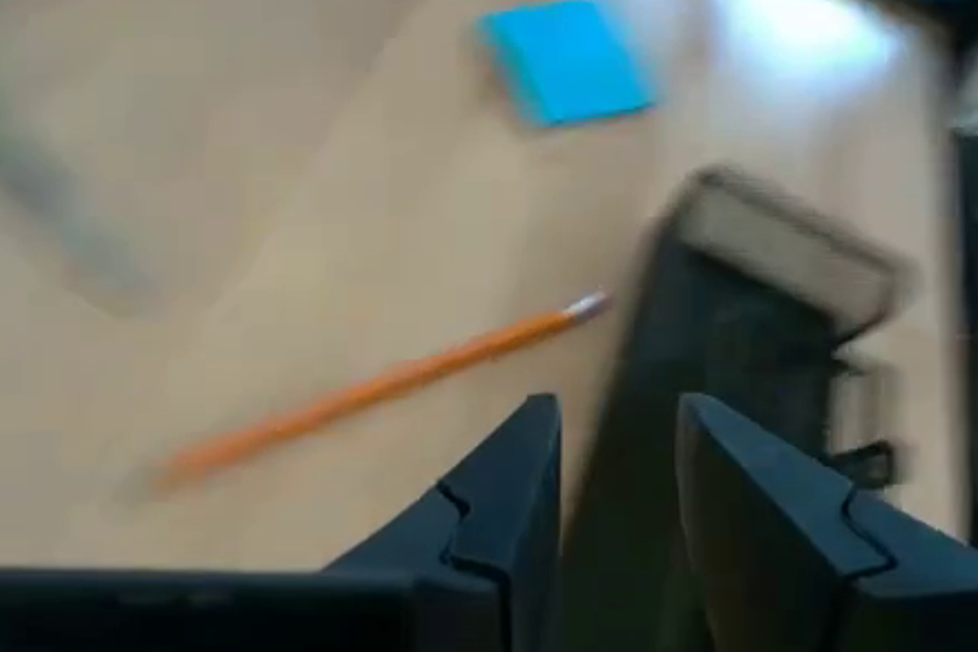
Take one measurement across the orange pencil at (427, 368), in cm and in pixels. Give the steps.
Actual size ≈ 18.3 cm
Edges: (154, 479), (605, 296)
Apparent size = √((605 − 154)² + (479 − 296)²) = 487 px
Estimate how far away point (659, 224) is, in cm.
35.0
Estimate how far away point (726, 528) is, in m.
0.08
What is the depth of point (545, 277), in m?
0.31
